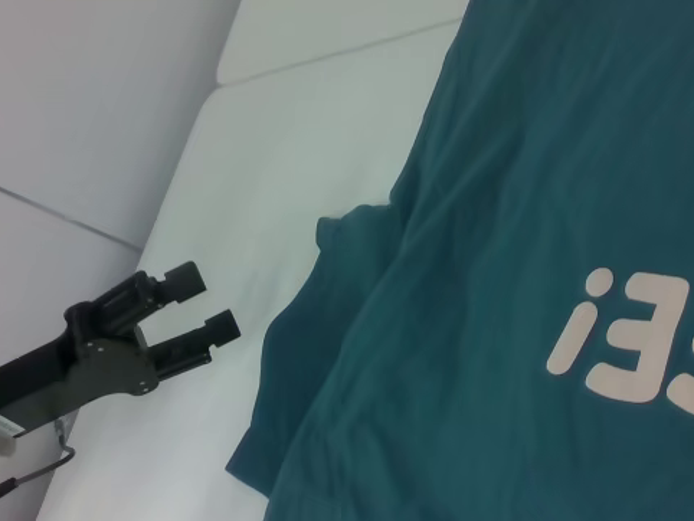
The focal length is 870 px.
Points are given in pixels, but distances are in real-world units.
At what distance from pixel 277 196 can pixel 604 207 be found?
30.8 centimetres

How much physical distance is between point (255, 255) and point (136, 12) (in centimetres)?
33.8

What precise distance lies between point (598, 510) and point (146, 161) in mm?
644

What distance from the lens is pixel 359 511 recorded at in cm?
44.7

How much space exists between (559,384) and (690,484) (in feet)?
0.248

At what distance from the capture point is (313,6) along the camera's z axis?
73.5 centimetres

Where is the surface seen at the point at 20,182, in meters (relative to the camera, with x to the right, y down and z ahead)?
(-0.301, -0.072, 0.817)

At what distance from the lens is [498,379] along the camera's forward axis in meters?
0.407

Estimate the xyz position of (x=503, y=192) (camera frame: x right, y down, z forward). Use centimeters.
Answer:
(8.1, -3.5, 45.2)

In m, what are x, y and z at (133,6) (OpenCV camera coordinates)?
(-0.204, -0.242, 0.848)

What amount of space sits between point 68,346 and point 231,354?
13.7 cm

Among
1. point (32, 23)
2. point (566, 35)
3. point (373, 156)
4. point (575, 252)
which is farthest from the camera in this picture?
point (32, 23)

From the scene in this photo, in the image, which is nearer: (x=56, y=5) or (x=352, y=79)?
(x=352, y=79)

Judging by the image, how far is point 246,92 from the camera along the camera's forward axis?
0.773 metres

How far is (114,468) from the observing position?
2.282 ft

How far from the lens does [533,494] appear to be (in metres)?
0.369

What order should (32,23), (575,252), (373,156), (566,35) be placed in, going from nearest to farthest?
(575,252), (566,35), (373,156), (32,23)

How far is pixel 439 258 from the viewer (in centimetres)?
46.9

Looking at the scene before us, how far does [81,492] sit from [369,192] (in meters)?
0.375

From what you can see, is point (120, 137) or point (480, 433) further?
point (120, 137)

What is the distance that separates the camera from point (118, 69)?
849mm

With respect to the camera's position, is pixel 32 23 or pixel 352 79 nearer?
pixel 352 79

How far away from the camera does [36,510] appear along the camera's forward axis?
833mm
